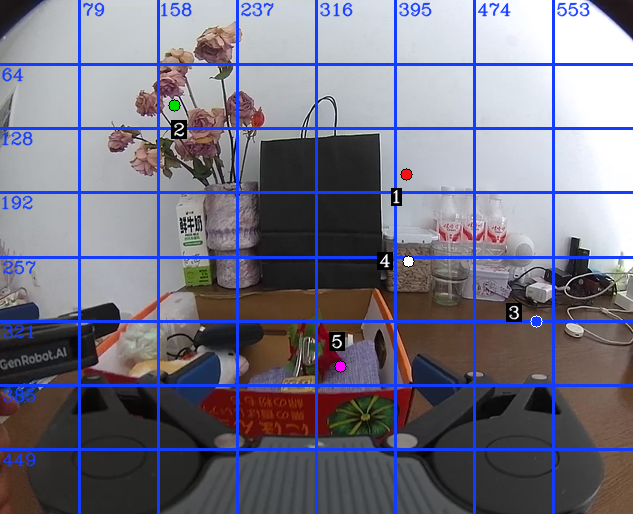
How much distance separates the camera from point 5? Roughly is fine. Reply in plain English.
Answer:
From the viewpoint of this photo, point 5 is 29 cm away.
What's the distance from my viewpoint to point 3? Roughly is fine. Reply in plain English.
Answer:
The camera is separated from point 3 by 44 cm.
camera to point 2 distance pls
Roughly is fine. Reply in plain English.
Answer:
The range from the camera to point 2 is 65 cm.
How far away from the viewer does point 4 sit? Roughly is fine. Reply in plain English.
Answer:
From where the picture was taken, point 4 is about 59 cm away.
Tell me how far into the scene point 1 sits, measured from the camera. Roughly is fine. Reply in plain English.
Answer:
Point 1 appears at a camera distance of 63 cm.
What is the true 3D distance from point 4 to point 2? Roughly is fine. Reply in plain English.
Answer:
Measured point to point, point 4 and point 2 are 75 cm apart.
